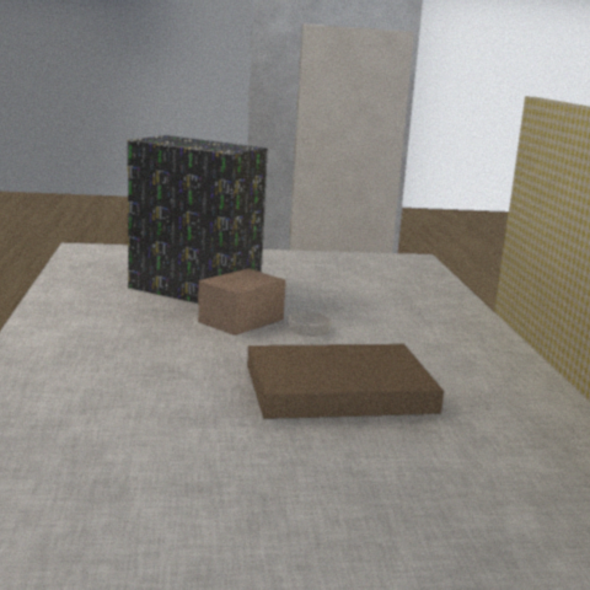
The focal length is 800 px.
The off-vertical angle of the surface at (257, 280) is 88°.
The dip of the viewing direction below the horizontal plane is 17°.
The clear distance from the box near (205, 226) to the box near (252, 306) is 8 millimetres.
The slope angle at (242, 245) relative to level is 90°.
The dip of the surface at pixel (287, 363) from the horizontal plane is 0°.
